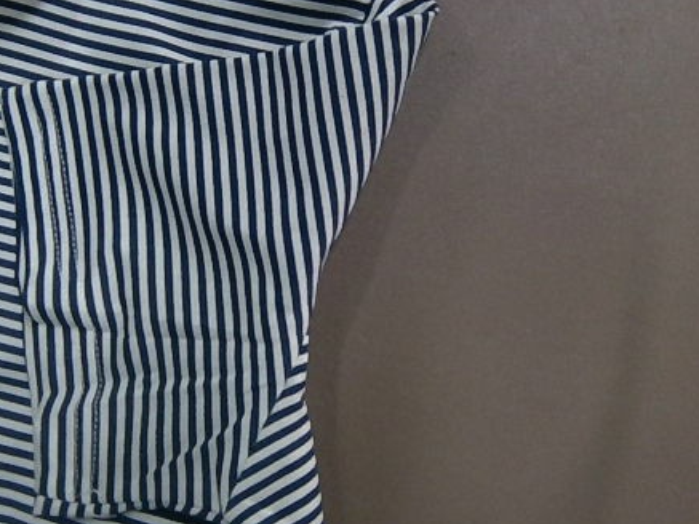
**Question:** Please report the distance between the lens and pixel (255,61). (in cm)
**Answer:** The camera is 28.3 cm from pixel (255,61).

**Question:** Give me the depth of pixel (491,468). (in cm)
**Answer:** That's 26.9 cm.

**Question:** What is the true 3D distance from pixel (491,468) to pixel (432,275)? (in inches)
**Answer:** About 2.8 in apart.

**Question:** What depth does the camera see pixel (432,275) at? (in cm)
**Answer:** Pixel (432,275) sits about 27.5 cm away.

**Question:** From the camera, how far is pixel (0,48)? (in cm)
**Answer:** Around 28.8 cm.

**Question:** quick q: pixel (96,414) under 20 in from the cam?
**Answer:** yes

